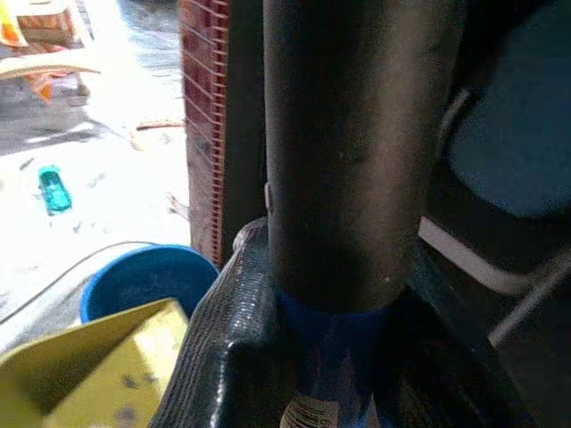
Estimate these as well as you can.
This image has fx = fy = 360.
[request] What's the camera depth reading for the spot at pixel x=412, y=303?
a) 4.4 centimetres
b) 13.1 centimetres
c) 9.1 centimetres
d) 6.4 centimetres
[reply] d)
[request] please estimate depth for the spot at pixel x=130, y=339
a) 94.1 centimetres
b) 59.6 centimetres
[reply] b)
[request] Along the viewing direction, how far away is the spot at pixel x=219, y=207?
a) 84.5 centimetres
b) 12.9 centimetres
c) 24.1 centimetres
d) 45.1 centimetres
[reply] a)
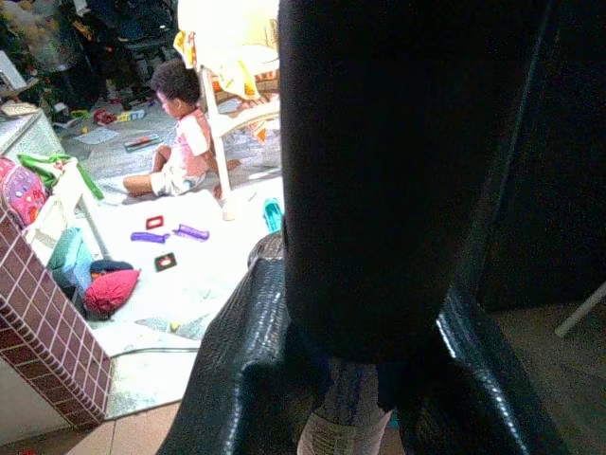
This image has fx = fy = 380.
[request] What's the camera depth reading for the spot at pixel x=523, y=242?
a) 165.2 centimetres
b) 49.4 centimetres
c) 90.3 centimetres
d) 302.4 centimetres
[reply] c)
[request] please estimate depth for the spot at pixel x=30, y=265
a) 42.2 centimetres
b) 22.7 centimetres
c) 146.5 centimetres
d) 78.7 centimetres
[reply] d)
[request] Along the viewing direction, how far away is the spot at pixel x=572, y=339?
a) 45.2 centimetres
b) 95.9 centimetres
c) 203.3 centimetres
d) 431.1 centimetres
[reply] b)
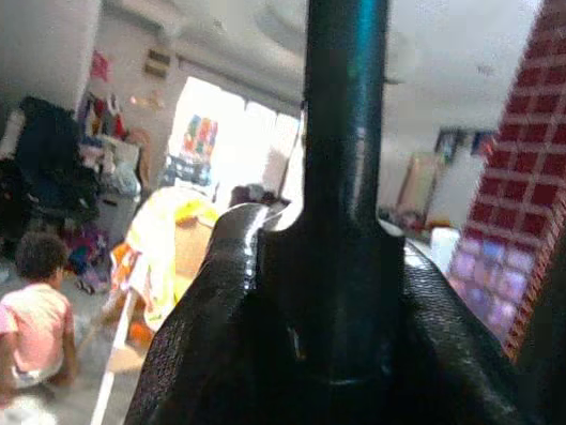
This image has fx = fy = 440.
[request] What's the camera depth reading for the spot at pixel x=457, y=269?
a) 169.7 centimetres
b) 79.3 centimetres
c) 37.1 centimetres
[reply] b)
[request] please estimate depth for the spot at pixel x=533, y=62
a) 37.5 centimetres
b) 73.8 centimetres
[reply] b)
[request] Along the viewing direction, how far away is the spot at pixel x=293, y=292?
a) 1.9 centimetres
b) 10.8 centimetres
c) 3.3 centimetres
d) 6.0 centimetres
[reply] d)
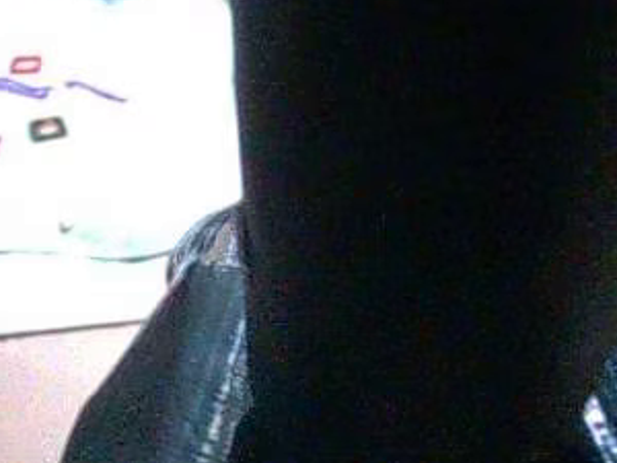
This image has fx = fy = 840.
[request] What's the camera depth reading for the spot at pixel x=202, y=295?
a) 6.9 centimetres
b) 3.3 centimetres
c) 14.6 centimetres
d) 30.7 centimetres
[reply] a)
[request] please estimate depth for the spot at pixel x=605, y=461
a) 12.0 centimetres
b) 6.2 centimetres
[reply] b)
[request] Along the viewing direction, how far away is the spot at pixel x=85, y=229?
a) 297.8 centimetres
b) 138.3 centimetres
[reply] b)
